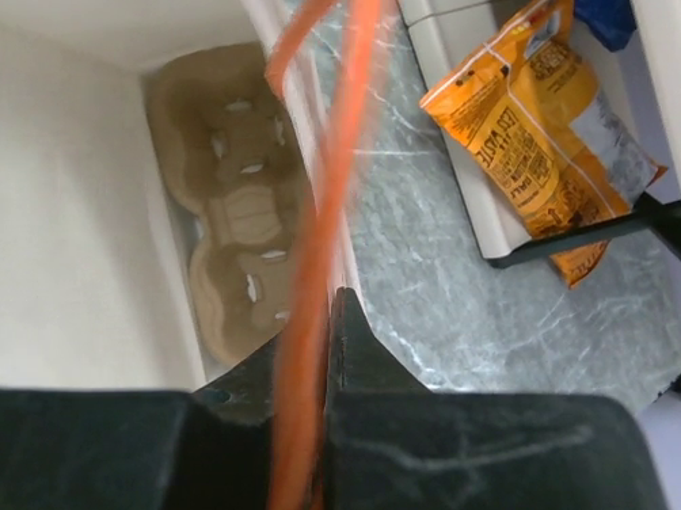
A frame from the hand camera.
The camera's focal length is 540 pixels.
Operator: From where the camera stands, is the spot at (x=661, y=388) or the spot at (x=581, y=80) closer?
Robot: The spot at (x=581, y=80) is nearer.
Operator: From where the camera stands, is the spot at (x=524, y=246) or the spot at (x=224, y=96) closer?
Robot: The spot at (x=224, y=96) is nearer.
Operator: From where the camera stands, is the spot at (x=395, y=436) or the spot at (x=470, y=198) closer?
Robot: The spot at (x=395, y=436) is nearer.
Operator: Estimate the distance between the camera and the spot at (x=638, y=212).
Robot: Close to 47.6 cm.
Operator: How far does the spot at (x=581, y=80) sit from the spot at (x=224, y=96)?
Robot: About 32.1 cm.
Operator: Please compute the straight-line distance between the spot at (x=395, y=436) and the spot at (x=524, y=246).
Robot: The distance is about 50.6 cm.
